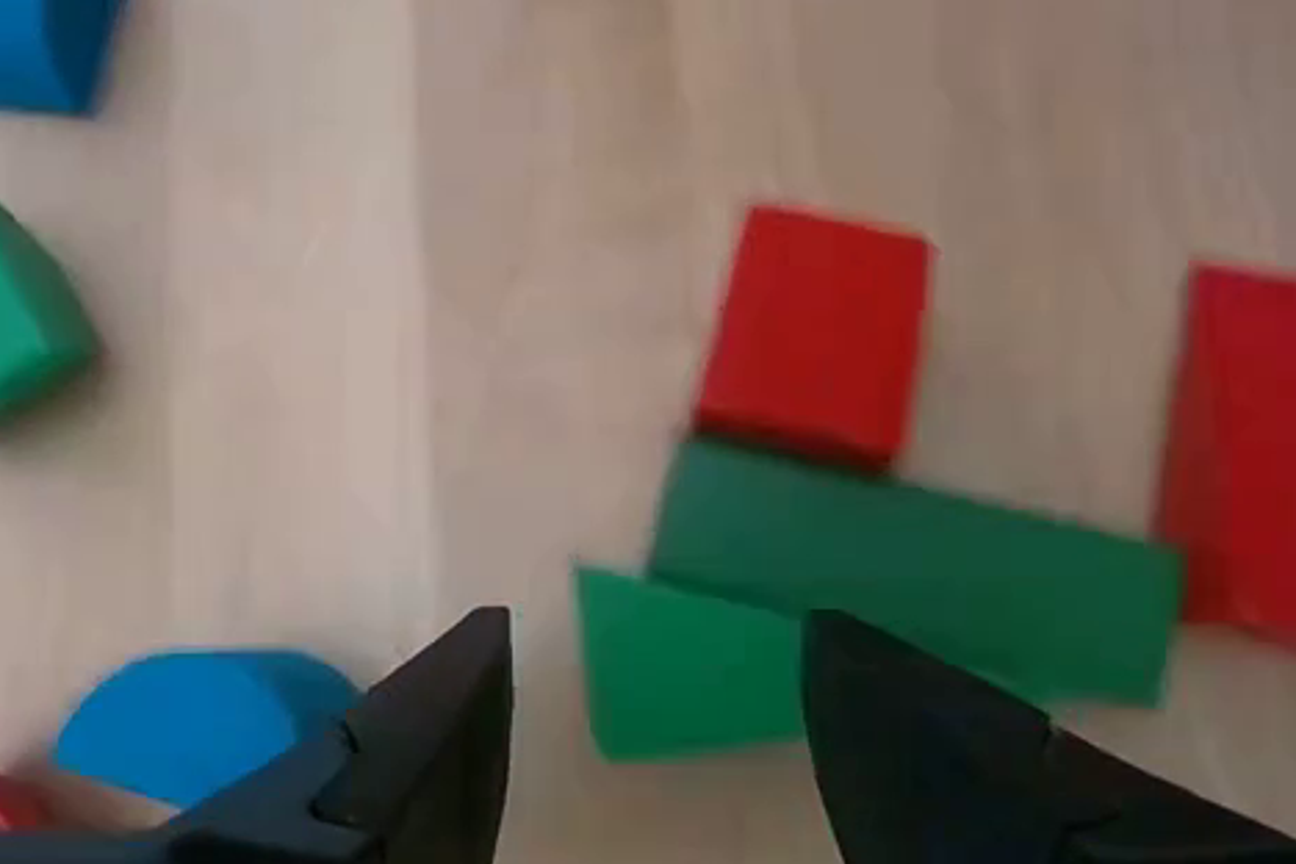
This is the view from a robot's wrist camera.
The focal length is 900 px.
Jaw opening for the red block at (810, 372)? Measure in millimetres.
28 millimetres
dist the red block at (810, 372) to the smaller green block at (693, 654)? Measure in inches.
1.7 inches
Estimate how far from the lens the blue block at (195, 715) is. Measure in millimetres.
119 millimetres
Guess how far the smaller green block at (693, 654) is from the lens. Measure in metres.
0.115 metres
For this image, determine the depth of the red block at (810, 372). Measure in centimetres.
12.4 centimetres
